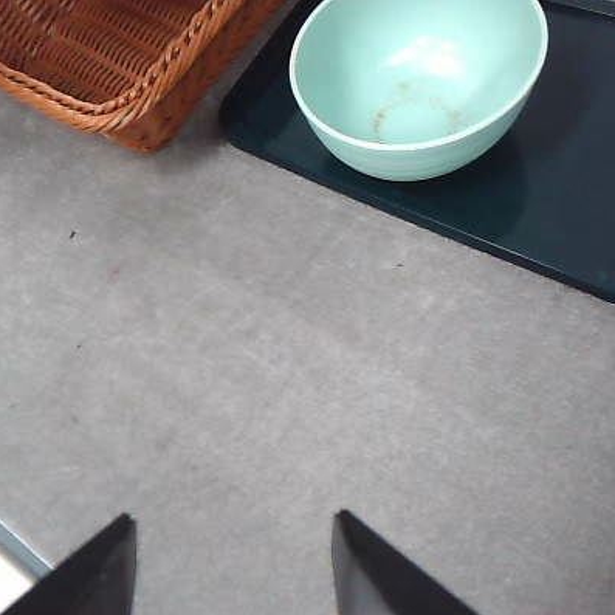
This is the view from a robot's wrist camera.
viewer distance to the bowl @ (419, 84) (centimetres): 39.0
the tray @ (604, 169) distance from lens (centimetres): 34.8
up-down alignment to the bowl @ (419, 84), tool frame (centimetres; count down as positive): -7.8
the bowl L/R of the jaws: right
